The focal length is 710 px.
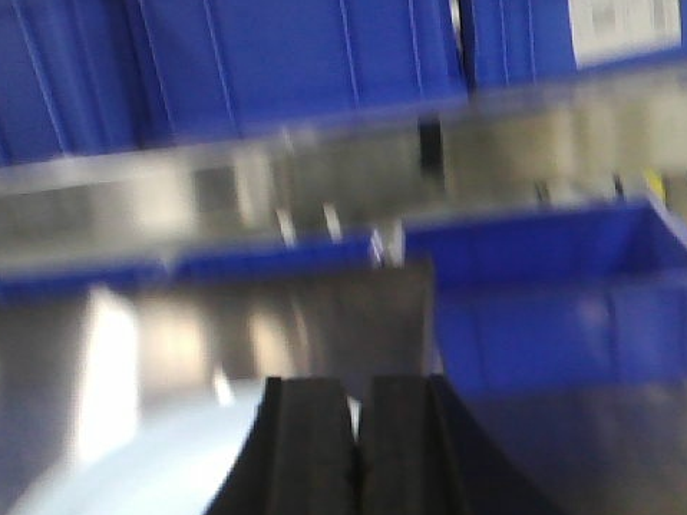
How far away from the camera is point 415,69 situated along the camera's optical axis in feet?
2.326

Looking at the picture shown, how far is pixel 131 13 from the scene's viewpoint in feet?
2.370

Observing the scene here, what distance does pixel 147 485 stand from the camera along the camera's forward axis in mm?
352

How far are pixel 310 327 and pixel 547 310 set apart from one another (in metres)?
0.644

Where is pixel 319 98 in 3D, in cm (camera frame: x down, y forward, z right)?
(-16.3, 72.9, -2.5)

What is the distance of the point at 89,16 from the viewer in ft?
2.213

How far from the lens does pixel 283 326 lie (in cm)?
50.3

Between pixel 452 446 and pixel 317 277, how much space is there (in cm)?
47.6

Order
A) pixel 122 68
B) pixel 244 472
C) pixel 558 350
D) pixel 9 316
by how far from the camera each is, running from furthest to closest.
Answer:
pixel 558 350
pixel 122 68
pixel 9 316
pixel 244 472

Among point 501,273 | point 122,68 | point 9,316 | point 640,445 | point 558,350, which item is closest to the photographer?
point 9,316

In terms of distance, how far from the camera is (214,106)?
2.446 feet

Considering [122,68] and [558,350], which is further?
[558,350]

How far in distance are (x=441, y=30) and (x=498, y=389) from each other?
24.20 inches

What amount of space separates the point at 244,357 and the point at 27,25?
0.381 m

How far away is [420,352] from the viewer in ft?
1.450

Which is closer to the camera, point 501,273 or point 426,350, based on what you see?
point 426,350

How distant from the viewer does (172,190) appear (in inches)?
23.49

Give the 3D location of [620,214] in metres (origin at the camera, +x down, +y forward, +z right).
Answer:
(-0.073, 1.211, 0.467)

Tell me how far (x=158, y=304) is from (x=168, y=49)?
29.6cm

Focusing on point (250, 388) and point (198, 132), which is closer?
point (250, 388)

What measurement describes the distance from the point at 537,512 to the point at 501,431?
1016mm

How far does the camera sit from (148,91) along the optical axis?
0.751 metres

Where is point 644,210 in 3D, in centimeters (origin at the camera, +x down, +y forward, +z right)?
(-8.0, 120.1, 50.4)
